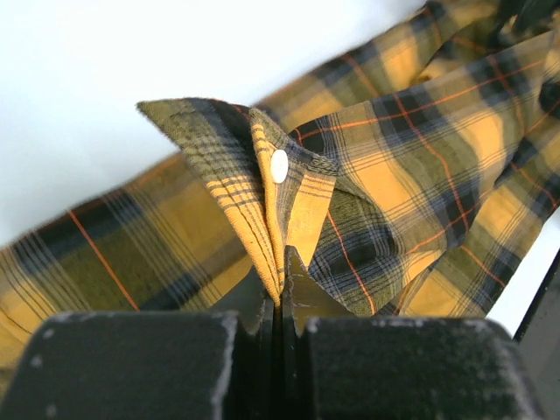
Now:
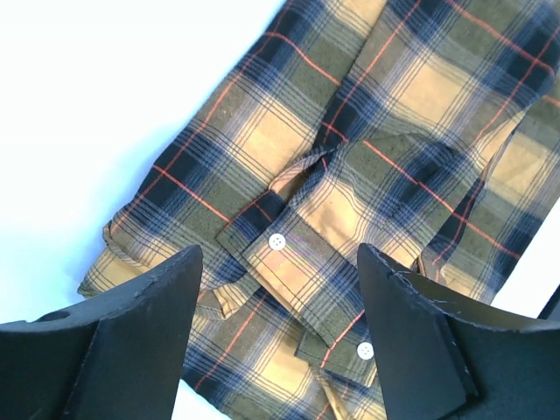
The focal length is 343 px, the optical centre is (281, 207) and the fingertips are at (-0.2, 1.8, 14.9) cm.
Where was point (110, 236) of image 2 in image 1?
out of view
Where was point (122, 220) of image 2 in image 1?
[0, 254]
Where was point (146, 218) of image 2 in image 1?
[27, 254]
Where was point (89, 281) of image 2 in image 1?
out of view
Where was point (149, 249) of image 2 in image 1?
[14, 292]
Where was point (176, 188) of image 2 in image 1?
[74, 233]
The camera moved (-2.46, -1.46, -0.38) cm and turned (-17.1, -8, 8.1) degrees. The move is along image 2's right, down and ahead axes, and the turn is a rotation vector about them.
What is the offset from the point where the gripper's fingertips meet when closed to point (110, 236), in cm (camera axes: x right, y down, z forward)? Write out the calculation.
Match in image 1: out of view, so can't triangulate
Depth by eye ≈ 23.9 cm
Right of the camera ≈ -12.1 cm
Down from the camera ≈ 2.1 cm
From the fingertips = (right, down, depth) - fingertips = (-12.1, 2.1, 23.9) - (-0.2, 1.8, 14.9) = (-11.9, 0.3, 9.0) cm
Between the fingers? no
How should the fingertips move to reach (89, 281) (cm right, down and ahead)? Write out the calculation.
Match in image 1: out of view, so can't triangulate
Depth by eye ≈ 24.3 cm
Right of the camera ≈ -13.8 cm
Down from the camera ≈ 5.3 cm
From the fingertips = (right, down, depth) - fingertips = (-13.8, 5.3, 24.3) - (-0.2, 1.8, 14.9) = (-13.6, 3.5, 9.4) cm
Between the fingers? no
